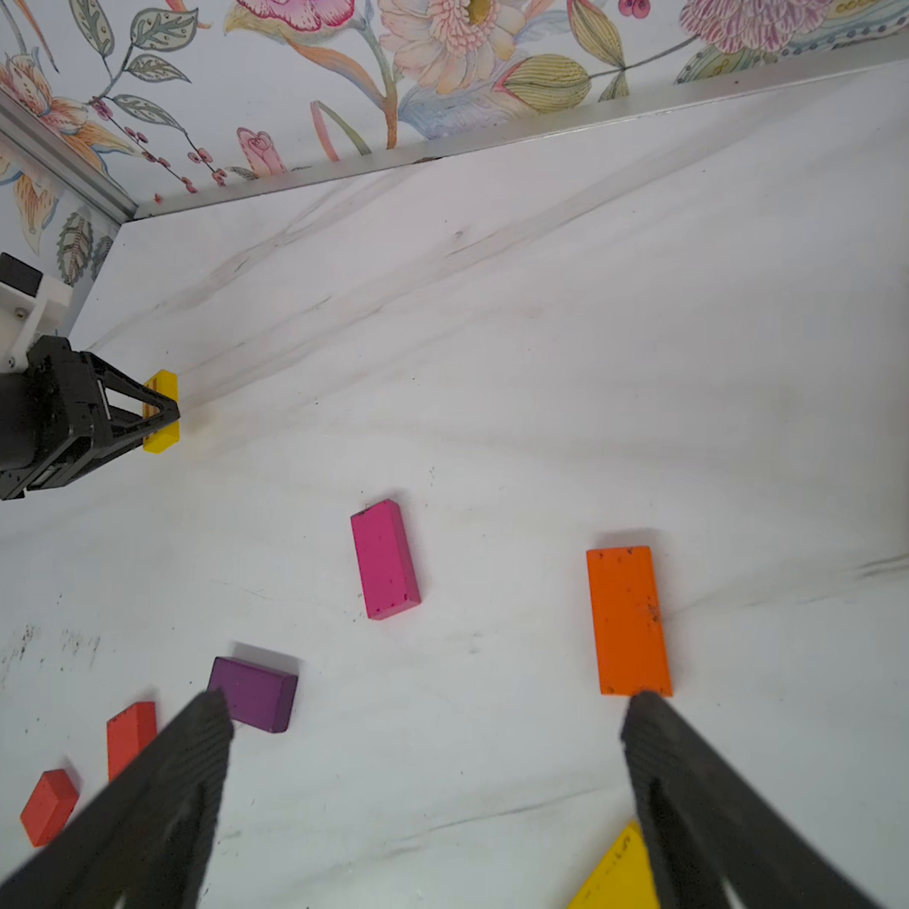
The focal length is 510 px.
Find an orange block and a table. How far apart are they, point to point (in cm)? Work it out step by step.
Orange block: at (629, 621), depth ≈ 23.2 cm
Table: at (288, 440), depth ≈ 38.8 cm
Gap across the image ≈ 21.1 cm
Depth gap = 38.8 - 23.2 = 15.6 cm
Total distance = √(gap across the image² + depth gap²) = √(21.1² + 15.6²) = 26.2 cm
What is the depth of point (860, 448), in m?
0.229
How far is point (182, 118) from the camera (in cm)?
52.9
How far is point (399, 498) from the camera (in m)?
0.327
